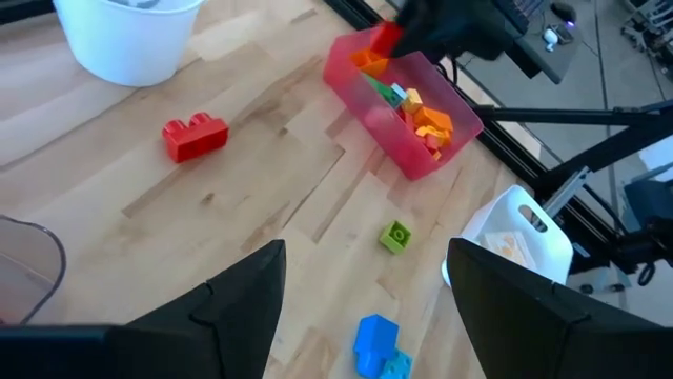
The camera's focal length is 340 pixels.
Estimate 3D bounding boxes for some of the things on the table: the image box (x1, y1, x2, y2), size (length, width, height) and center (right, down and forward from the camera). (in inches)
1. green toy block: [380, 221, 411, 255]; [1.4, 1.4, 0.9]; [3.0, 2.6, 17.9] in

